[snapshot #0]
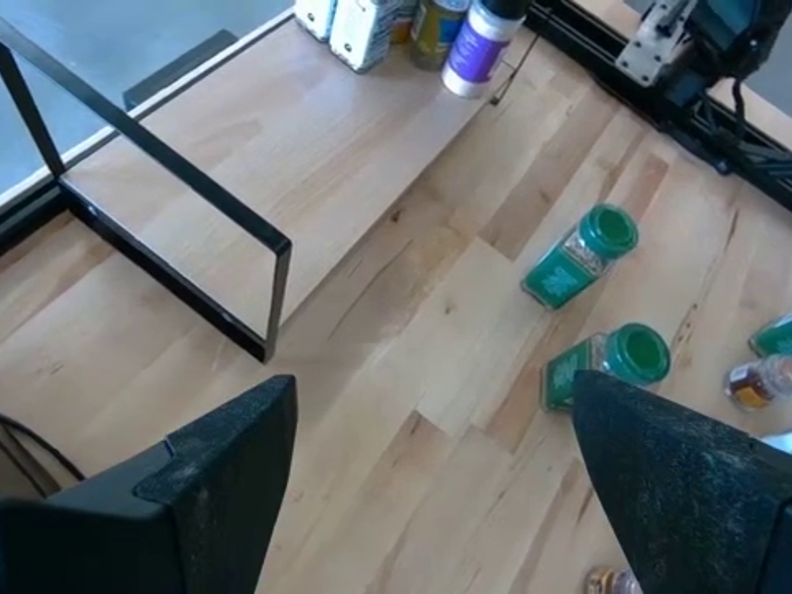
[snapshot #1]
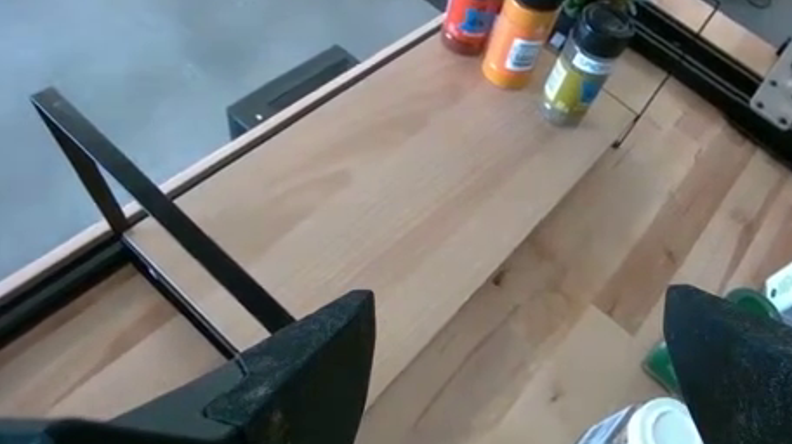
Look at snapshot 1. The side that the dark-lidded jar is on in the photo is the right.
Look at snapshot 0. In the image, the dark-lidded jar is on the right.
